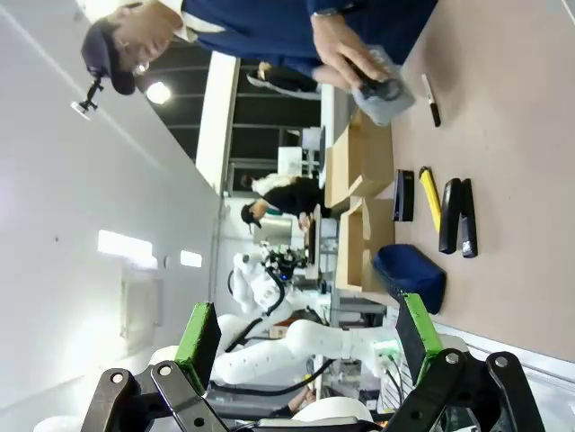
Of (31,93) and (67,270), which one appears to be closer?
(31,93)

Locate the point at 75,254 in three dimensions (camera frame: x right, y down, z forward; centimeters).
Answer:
(-156.8, 22.8, 207.3)

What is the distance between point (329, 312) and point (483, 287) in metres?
2.269

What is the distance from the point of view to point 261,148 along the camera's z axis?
5673 mm

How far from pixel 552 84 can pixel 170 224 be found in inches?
162.04

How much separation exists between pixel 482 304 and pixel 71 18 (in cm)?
288.6

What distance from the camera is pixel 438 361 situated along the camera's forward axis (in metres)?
0.089

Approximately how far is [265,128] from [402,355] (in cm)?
509.8

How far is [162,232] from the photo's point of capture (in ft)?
12.155

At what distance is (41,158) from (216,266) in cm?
424.9

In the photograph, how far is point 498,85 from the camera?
1.179ft

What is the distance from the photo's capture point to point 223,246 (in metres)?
5.803

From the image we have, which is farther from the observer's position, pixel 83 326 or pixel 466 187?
pixel 83 326

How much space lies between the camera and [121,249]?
276.7 cm

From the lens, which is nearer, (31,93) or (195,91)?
(31,93)

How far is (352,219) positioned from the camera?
99.2 cm

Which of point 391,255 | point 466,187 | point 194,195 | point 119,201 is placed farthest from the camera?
point 194,195

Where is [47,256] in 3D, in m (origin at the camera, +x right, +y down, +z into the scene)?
(-1.578, 0.220, 1.738)

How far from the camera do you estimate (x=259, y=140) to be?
5641mm

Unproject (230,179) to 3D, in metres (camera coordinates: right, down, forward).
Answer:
(-1.024, -0.786, 5.792)

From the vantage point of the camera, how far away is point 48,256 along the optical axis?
5.729 feet

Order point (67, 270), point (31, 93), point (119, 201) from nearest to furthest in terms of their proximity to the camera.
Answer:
point (31, 93) < point (67, 270) < point (119, 201)

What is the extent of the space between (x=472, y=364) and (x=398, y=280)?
0.498 meters
